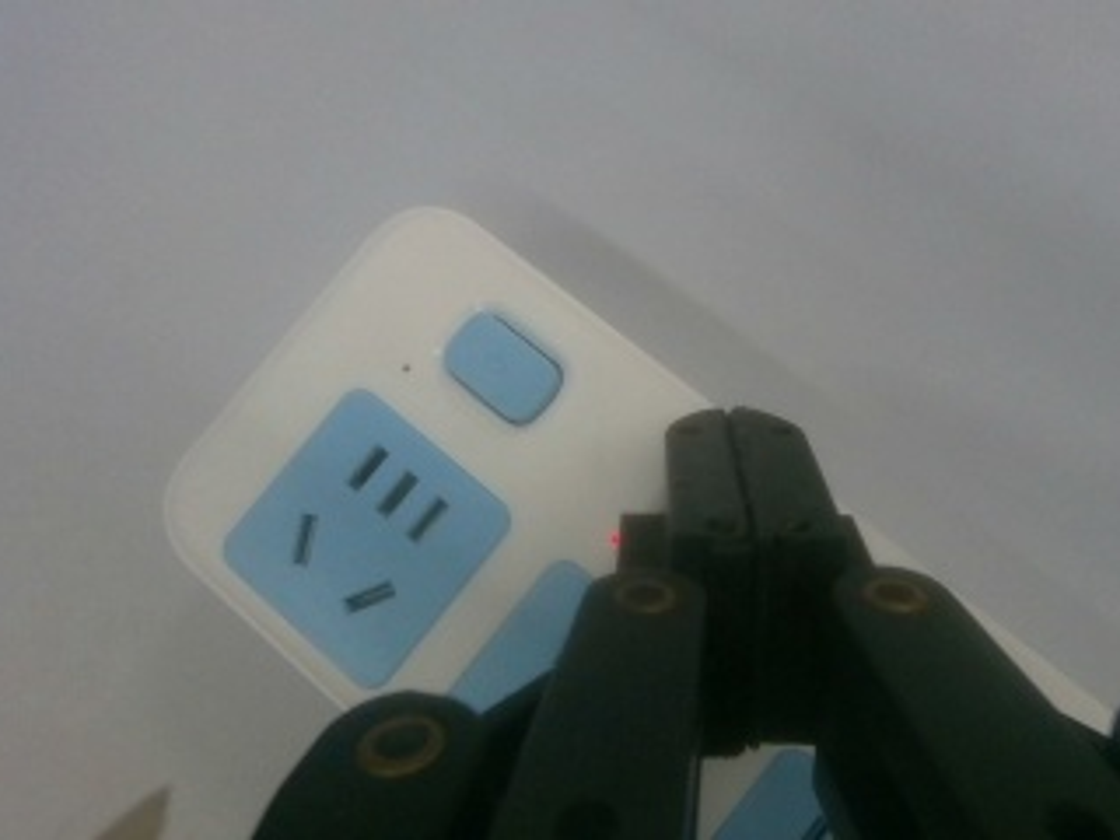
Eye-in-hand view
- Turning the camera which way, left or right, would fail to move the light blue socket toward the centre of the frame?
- right
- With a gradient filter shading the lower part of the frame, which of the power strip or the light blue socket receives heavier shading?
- the light blue socket
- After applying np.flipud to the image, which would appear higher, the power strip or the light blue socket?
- the light blue socket
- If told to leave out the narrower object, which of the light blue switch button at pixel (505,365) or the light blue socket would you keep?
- the light blue socket
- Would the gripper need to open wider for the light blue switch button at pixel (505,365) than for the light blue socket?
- no
